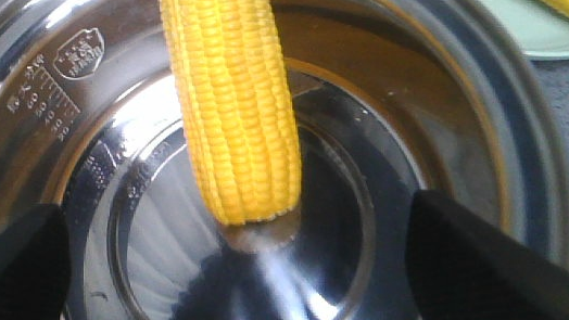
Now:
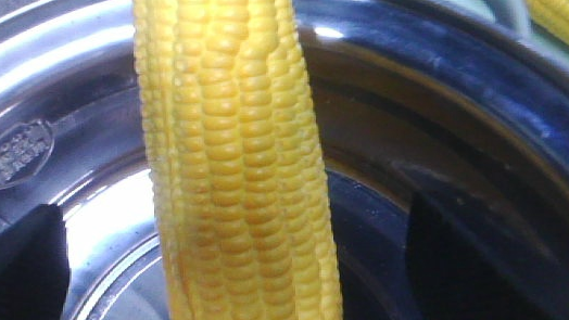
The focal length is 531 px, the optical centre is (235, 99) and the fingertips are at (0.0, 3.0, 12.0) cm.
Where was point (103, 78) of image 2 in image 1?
out of view
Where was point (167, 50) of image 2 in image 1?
out of view
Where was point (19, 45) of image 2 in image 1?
out of view
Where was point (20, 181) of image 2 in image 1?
[85, 77]
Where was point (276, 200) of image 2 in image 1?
[243, 52]
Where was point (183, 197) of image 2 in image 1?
[188, 55]
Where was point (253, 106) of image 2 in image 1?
out of view
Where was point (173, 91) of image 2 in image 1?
out of view
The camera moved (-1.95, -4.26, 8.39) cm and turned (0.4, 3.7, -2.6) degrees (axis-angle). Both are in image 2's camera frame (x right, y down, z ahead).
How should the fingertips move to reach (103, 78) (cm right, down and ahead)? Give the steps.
In image 1: out of view, so can't triangulate
Depth ≈ 17.1 cm
Right of the camera = (x - centre x) * depth / focal length = (103 - 235) * 17.1 / 531 = -4.3 cm
Down from the camera = (y - centre y) * depth / focal length = (78 - 99) * 17.1 / 531 = -0.7 cm
Offset = (right, down, depth) - fingertips = (-4.3, -0.7, 17.1) - (0.0, 3.0, 12.0) = (-4.3, -3.7, 5.1) cm
Would closing now pinch that exact spot? no
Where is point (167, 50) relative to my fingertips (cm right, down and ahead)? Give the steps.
In image 1: out of view, so can't triangulate
Depth ≈ 11.9 cm
Right of the camera = (x - centre x) * depth / focal length = (167 - 235) * 11.9 / 531 = -1.5 cm
Down from the camera = (y - centre y) * depth / focal length = (50 - 99) * 11.9 / 531 = -1.1 cm
Offset = (right, down, depth) - fingertips = (-1.5, -1.1, 11.9) - (0.0, 3.0, 12.0) = (-1.5, -4.1, -0.1) cm
Would closing now pinch that exact spot? no
